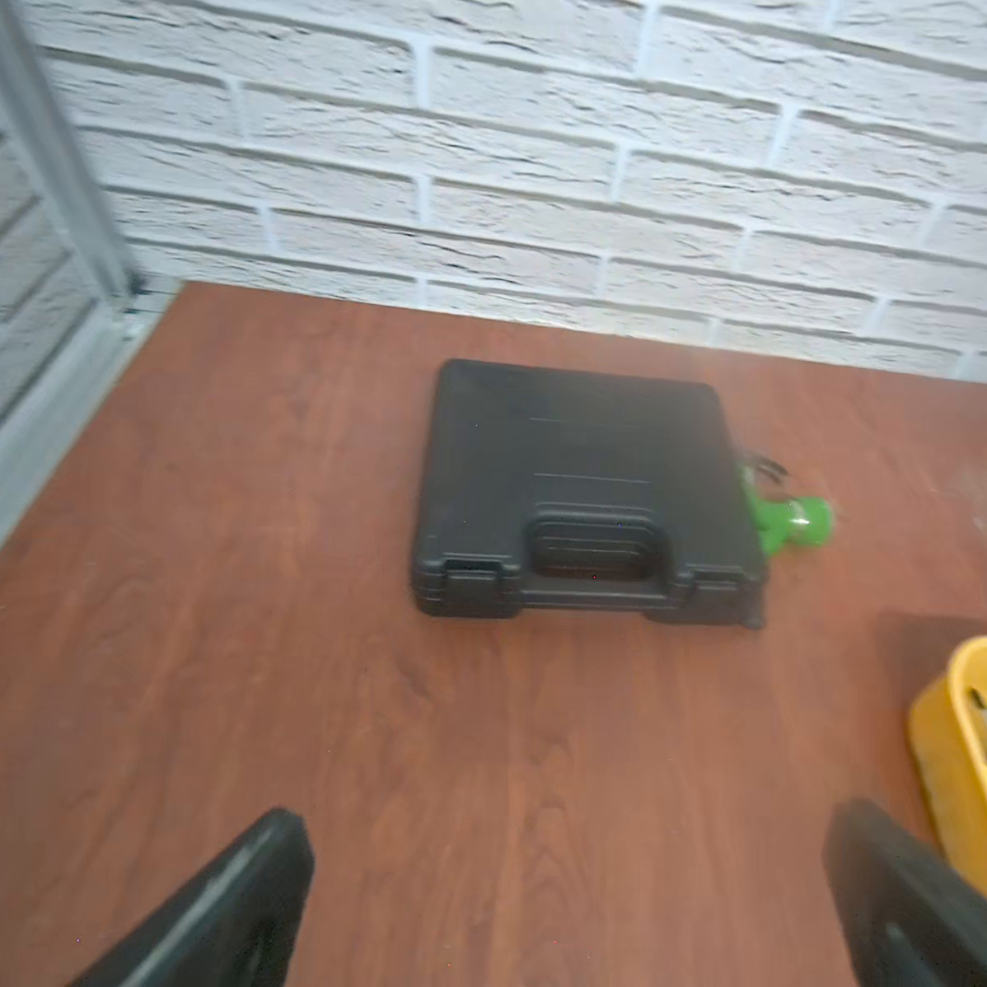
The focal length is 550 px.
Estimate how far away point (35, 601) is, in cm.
35.0
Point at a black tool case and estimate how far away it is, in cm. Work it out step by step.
Location: (583, 501)
Opposite edges: (423, 486), (744, 499)
Size in pixels = sqrt((744 - 423)**2 + (499 - 486)**2) = 321 px
True size ~ 22.0 cm
Distance = focal length * true size / size in pixels = 550 * 22.0 / 321 = 37.7 cm
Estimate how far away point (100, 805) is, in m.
0.294
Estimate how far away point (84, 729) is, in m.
0.313
